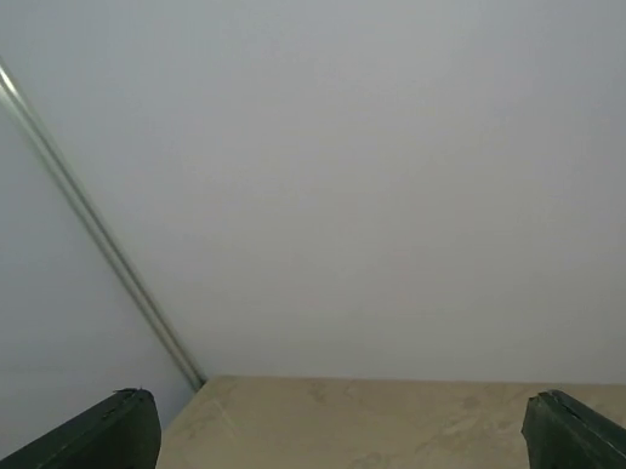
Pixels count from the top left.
Depth of pixel (333, 1) from the viewer? A rough figure will do. 52 centimetres
Depth to pixel (470, 361), please. A rough figure will do. 69 centimetres
So how far away from us is pixel (75, 392) in this picture? A rough figure will do. 87 centimetres
Based on this photo, what's the distance between pixel (470, 361) and pixel (333, 1)? A rough figure will do. 52 centimetres
I want to know how far pixel (75, 392) is from pixel (582, 339). A rough figure will do. 84 centimetres
